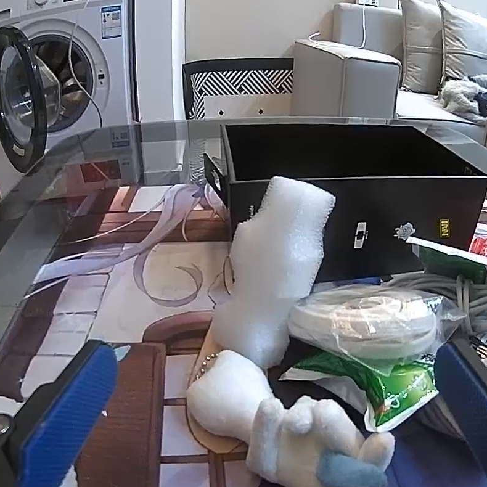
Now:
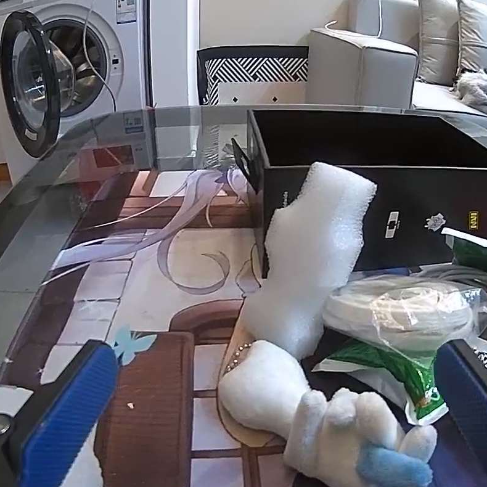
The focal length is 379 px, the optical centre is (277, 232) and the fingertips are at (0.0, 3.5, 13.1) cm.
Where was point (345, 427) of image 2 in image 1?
[303, 434]
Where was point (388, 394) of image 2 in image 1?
[351, 401]
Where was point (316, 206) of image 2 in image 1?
[275, 219]
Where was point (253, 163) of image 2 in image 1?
[225, 178]
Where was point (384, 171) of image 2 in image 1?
[351, 182]
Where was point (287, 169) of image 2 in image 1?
[250, 184]
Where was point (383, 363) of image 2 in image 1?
[346, 371]
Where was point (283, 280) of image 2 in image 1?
[247, 292]
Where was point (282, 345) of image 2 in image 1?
[247, 355]
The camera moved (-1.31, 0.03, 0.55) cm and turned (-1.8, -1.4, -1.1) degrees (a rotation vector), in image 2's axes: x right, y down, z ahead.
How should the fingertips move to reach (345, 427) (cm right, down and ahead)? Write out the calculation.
Same point in image 1: (303, 434)
Lens distortion: too large to triangulate
Estimated depth ≈ 12.0 cm
Right of the camera ≈ 2.4 cm
Down from the camera ≈ 6.9 cm
Offset = (right, down, depth) - fingertips = (2.4, 6.9, 12.0) - (0.0, 3.5, 13.1) = (2.4, 3.4, -1.1) cm
Between the fingers? no
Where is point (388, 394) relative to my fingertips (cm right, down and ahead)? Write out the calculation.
Same point in image 1: (351, 401)
Lens distortion: too large to triangulate
Estimated depth ≈ 15.0 cm
Right of the camera ≈ 4.8 cm
Down from the camera ≈ 7.1 cm
Offset = (right, down, depth) - fingertips = (4.8, 7.1, 15.0) - (0.0, 3.5, 13.1) = (4.8, 3.6, 1.9) cm
Between the fingers? no
